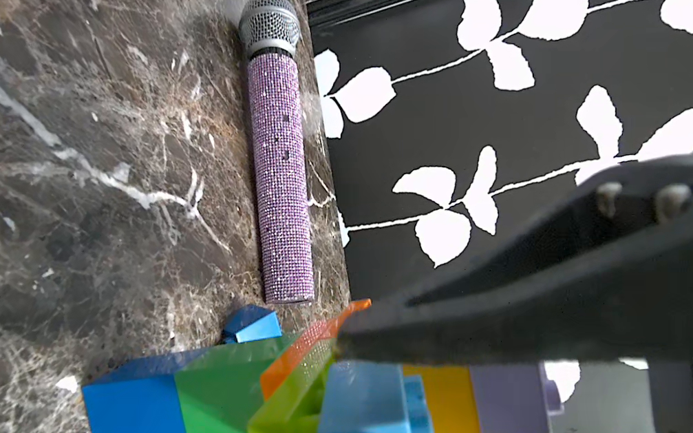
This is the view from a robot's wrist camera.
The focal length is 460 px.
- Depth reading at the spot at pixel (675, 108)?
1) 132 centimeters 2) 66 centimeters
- 2) 66 centimeters
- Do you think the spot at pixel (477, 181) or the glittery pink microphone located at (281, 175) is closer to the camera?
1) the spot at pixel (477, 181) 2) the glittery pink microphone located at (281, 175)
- 2) the glittery pink microphone located at (281, 175)
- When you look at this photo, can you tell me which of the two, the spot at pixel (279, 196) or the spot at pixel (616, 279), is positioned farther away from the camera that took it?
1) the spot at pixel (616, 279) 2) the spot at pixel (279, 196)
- 2) the spot at pixel (279, 196)
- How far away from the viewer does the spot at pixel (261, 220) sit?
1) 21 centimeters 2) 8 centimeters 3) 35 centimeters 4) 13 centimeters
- 3) 35 centimeters
